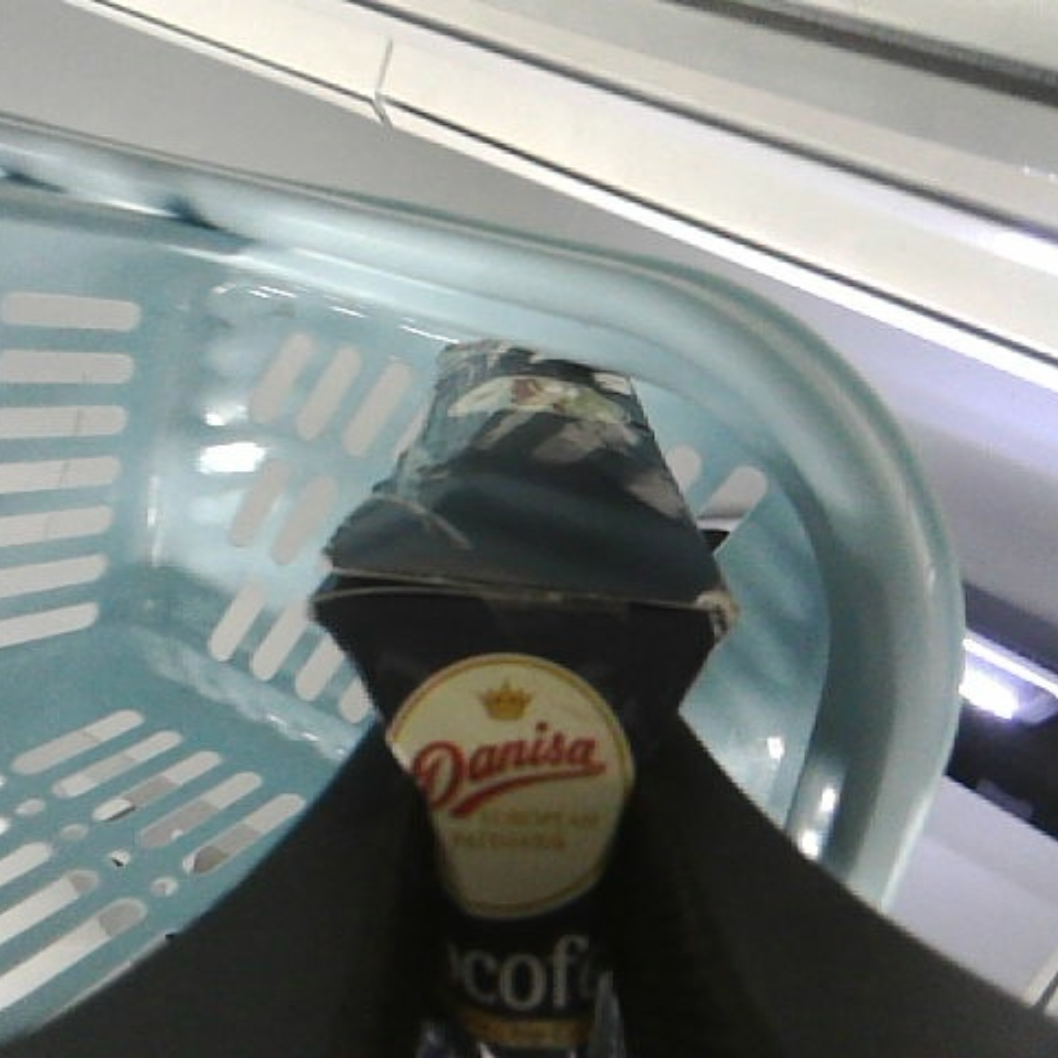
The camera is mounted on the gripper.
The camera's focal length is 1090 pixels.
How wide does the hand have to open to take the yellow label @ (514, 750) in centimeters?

1.8 centimetres

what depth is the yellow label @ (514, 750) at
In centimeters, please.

9.5 centimetres

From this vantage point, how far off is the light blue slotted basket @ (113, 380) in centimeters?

33.0 centimetres

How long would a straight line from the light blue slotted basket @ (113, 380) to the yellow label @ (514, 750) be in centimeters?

27.0 centimetres

